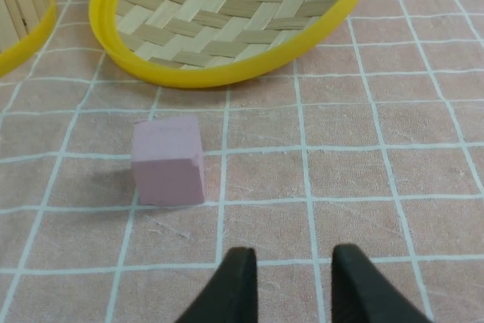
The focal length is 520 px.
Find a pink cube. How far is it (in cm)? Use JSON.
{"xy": [166, 139], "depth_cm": 27.4}
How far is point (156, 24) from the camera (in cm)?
41.4
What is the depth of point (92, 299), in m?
0.24
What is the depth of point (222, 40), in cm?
38.9
